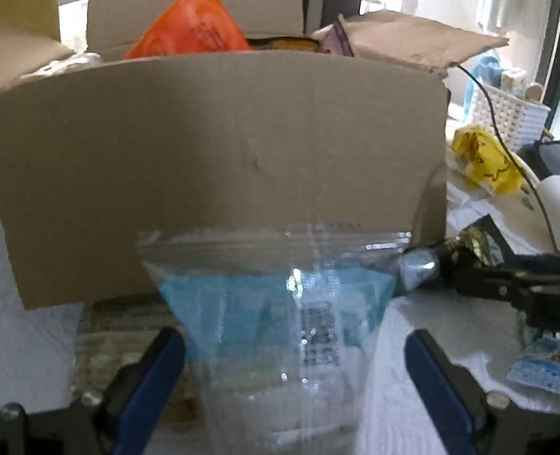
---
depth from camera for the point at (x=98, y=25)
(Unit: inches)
10.5 in
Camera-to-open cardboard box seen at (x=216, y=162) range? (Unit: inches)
5.4 in
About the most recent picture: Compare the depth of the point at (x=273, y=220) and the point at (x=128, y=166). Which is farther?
the point at (x=273, y=220)
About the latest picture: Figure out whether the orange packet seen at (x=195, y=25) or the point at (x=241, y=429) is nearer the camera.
the point at (x=241, y=429)
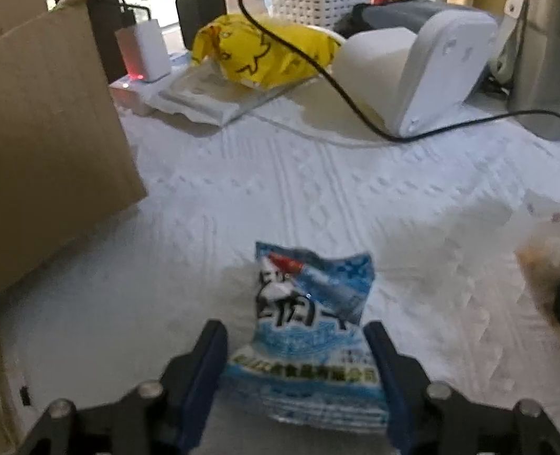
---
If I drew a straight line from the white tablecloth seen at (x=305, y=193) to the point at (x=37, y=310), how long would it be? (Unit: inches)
6.6 in
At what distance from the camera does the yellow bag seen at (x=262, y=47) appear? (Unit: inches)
7.5 in
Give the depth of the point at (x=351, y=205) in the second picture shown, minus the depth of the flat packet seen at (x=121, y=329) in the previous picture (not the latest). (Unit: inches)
1.7 in
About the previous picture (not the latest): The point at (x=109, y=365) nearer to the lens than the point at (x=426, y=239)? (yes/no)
yes
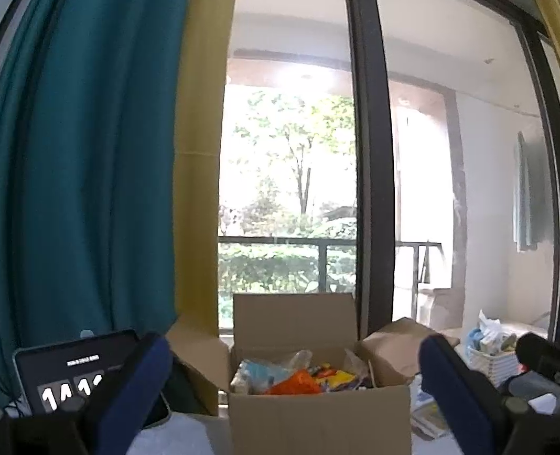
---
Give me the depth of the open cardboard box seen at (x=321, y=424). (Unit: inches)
14.4 in
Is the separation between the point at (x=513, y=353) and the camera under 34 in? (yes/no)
yes
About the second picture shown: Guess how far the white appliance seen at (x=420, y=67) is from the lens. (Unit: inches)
5.9 in
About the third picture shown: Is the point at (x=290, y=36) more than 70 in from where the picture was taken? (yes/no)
no
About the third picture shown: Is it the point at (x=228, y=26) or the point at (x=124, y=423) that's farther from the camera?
the point at (x=228, y=26)
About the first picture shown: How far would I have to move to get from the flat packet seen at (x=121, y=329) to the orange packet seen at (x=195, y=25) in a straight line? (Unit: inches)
5.8 in
